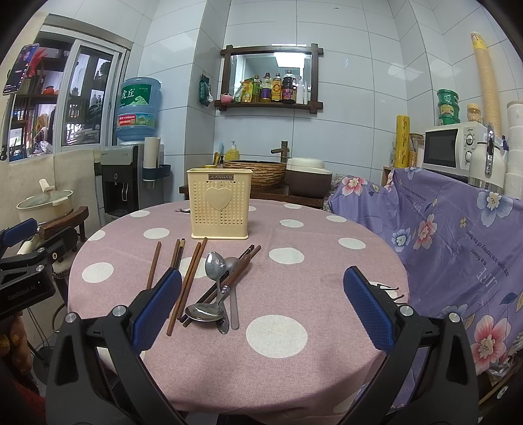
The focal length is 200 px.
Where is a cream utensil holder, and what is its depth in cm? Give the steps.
Position in the image: (218, 192)
Opposite edges: (190, 203), (248, 204)
Apparent size = sqrt((248 - 190)^2 + (204 - 203)^2) = 58 px
Physical size ≈ 12.9 cm
Depth = focal length * physical size / apparent size = 200 * 12.9 / 58 = 44.5 cm
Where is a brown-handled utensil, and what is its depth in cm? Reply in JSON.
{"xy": [159, 245], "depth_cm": 38.4}
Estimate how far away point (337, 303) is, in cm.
25.4
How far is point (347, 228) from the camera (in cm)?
56.1
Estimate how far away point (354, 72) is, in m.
1.097
